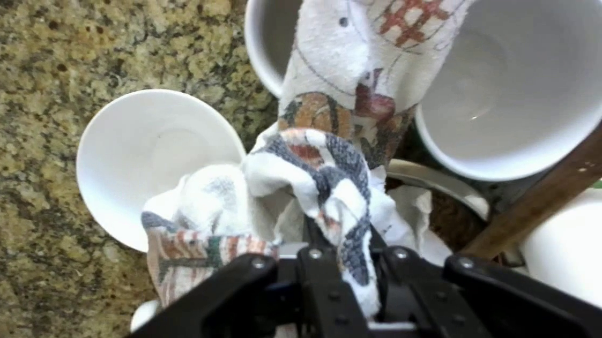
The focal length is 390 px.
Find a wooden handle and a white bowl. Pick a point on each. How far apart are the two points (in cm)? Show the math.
Wooden handle: pixel (574, 173), depth ~ 24.1 cm
White bowl: pixel (157, 134), depth ~ 31.7 cm
Difference in the image plane ~ 27.7 cm
Depth difference = 31.7 - 24.1 = 7.6 cm
Distance = sqrt(difference in the image plane**2 + depth difference**2) = sqrt(27.7**2 + 7.6**2) = 28.7 cm
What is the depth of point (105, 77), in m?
0.322
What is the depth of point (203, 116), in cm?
29.6
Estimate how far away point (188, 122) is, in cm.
30.7
